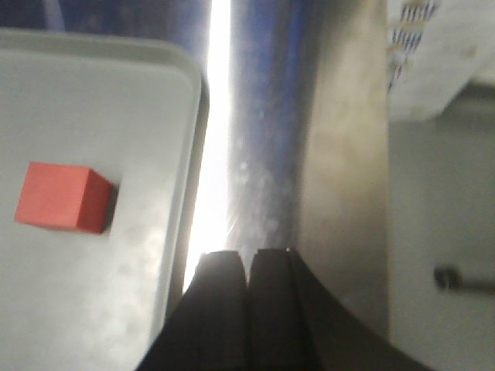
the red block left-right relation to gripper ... Left.
